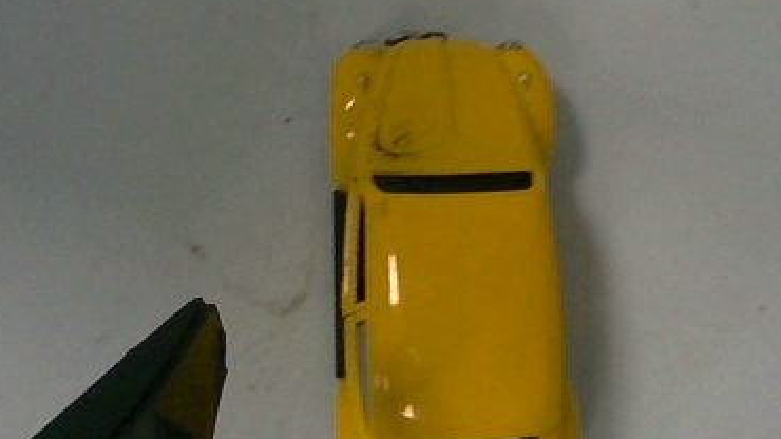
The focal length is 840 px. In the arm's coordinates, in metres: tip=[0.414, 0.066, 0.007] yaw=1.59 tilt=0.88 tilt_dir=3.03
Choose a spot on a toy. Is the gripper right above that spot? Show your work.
Toy: pixel (448, 330)
Going straight down, the gripper lands at: (463, 339)
Error right in the image: about -0.002 m
Error up in the image: about 0.002 m
Image right, in the arm's axes = (cos(yaw), sin(yaw)) = (cos(1.59), sin(1.59)) = (-0.019, 1.000)
Image up, in the arm's axes = (-sin(yaw), cos(yaw)) = (-1.000, -0.019)
Move = error right * image right + error up * image up = -0.002 * (-0.019, 1.000) + 0.002 * (-1.000, -0.019) = (-0.002, -0.002) m
New position = tip + move = (0.414, 0.066) + (-0.002, -0.002) = (0.412, 0.064) m
Distance to move = sqrt((-0.002)^2 + (-0.002)^2) = 0.003 m
Lined up (within 0.02 m)? 0.003 < 0.02, so yes
